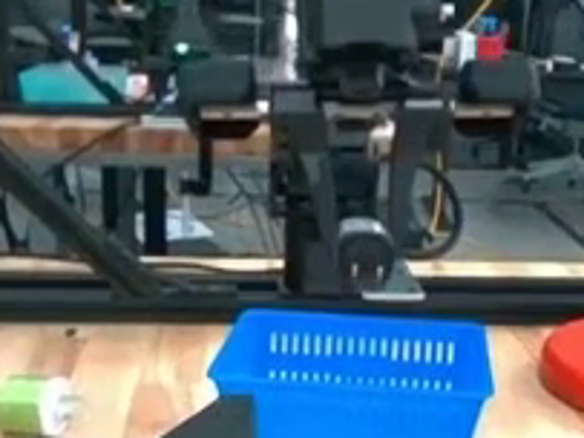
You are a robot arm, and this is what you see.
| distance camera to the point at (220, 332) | 72.0 centimeters |
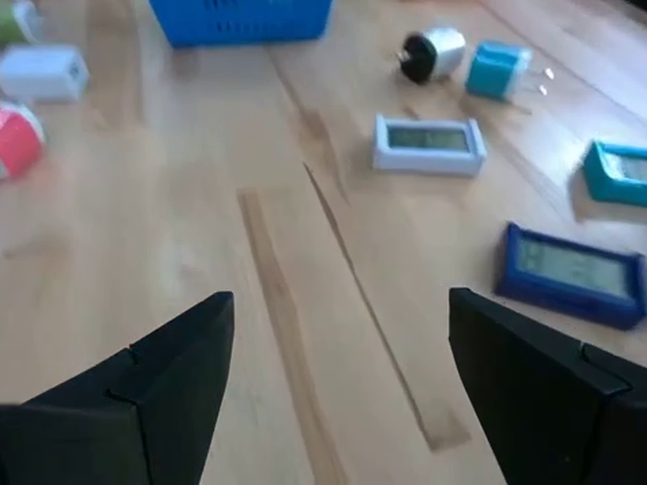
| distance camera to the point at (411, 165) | 25.6 centimeters |
